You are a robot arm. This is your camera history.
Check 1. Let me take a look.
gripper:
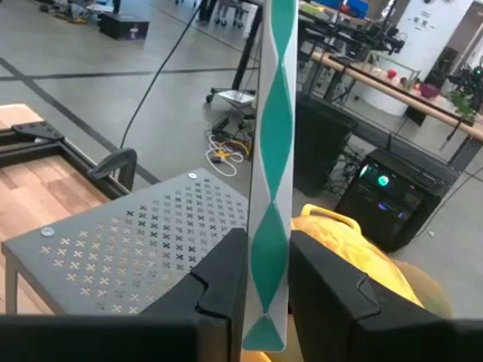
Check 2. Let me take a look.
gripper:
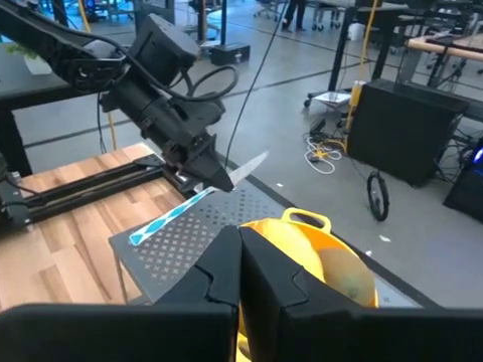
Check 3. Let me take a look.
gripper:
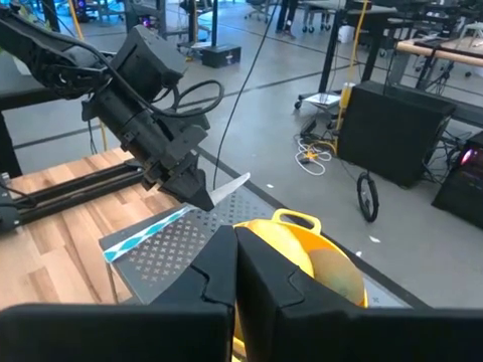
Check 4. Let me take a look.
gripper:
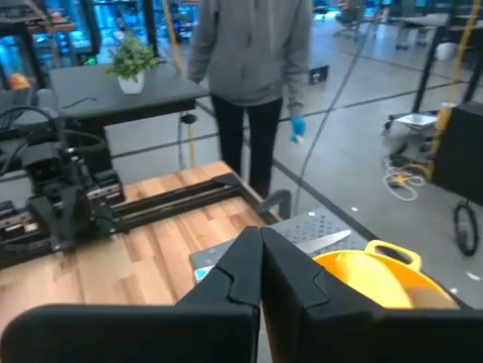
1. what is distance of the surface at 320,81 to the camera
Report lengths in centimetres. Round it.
483 centimeters
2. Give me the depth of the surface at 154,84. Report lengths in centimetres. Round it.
115 centimeters
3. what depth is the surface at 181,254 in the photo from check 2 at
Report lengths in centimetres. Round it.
40 centimeters
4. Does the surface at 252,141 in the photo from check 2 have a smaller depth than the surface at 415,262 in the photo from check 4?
No
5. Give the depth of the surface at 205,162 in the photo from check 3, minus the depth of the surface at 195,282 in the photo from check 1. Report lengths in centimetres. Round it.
246 centimeters
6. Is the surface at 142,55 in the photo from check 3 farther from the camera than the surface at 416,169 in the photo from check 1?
No
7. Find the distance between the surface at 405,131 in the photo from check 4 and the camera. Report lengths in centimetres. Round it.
317 centimeters
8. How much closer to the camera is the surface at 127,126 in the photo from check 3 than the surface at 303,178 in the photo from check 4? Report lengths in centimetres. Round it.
218 centimeters
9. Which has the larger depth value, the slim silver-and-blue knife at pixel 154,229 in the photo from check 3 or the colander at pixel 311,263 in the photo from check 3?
The slim silver-and-blue knife
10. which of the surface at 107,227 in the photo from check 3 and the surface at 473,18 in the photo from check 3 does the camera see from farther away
The surface at 473,18 in the photo from check 3
